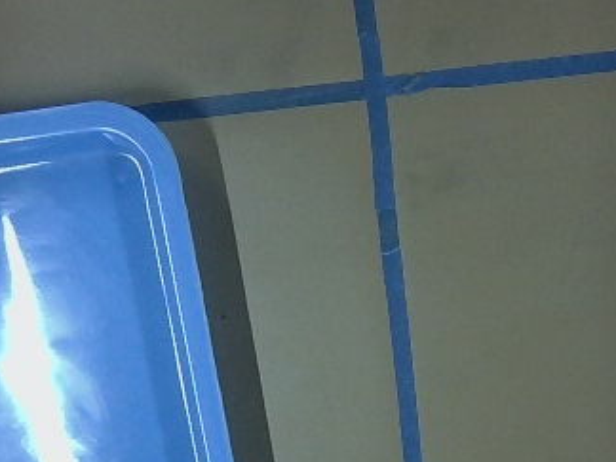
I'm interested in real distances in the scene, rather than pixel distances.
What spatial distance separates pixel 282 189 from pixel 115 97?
0.10m

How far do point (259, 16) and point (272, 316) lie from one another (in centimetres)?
15.3

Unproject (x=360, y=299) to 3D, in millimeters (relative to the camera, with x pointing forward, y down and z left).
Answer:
(467, 36, -28)

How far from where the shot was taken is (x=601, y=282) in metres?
0.46

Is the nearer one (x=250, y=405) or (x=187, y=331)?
(x=187, y=331)

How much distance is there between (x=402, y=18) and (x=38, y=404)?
280mm

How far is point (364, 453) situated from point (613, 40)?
0.25 m

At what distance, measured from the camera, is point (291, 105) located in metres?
0.46

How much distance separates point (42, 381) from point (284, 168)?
0.570 ft

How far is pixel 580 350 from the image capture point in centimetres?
46.1

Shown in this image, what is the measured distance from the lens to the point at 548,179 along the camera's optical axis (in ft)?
1.48

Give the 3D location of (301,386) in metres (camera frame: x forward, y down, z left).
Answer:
(0.476, 0.084, 0.004)

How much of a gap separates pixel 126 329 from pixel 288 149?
0.423 ft

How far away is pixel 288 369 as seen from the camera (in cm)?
47.5

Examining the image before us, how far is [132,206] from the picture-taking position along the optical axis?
0.47 meters

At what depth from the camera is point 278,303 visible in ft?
1.54

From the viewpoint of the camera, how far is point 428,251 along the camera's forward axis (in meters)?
0.46

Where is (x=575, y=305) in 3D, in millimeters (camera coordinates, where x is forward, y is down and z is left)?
(458, 39, -142)

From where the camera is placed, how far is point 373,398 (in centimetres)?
47.4
